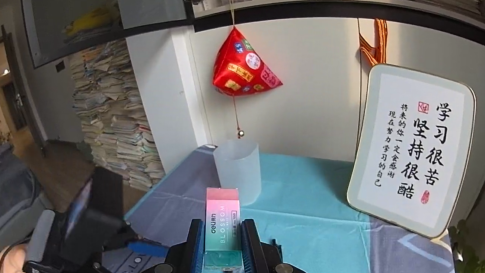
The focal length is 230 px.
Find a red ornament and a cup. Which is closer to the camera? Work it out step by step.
Red ornament: pixel (241, 72), depth ≈ 53.9 cm
Cup: pixel (237, 173), depth ≈ 36.4 cm
Compare the depths: 36.4 < 53.9
Closer to the camera: cup
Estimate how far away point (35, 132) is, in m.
2.722
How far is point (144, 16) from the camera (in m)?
0.505
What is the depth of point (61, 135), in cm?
261.0
